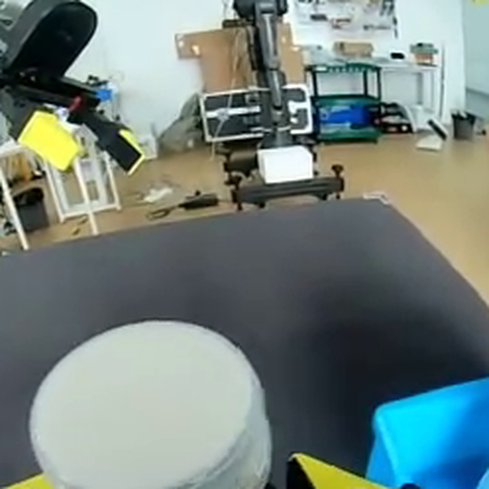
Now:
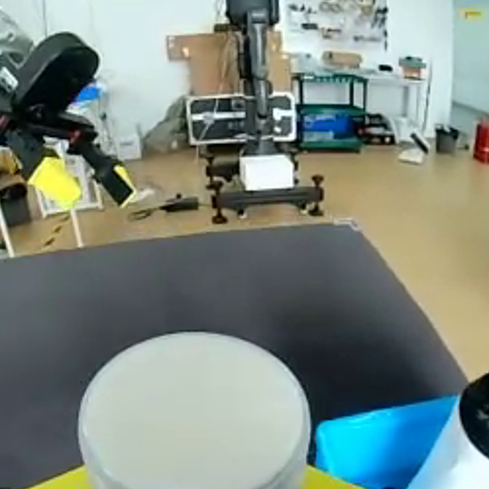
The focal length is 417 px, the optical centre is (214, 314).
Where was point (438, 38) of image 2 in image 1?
[448, 23]
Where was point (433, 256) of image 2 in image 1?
[459, 242]
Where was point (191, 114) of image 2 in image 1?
[205, 111]
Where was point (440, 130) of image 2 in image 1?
[457, 116]
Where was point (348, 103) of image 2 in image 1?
[363, 92]
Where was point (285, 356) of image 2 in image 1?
[316, 338]
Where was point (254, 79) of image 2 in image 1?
[266, 70]
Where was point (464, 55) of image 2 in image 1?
[475, 39]
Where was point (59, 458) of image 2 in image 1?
hidden
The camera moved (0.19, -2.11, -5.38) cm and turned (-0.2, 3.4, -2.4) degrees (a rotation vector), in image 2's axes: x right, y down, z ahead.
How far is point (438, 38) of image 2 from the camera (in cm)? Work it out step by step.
Same point in image 1: (448, 23)
Lens distortion: too large to triangulate
Depth by eye: about 334.9 cm
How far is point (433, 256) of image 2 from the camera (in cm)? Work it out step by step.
Same point in image 1: (459, 242)
Lens distortion: too large to triangulate
Depth by eye: about 201.3 cm
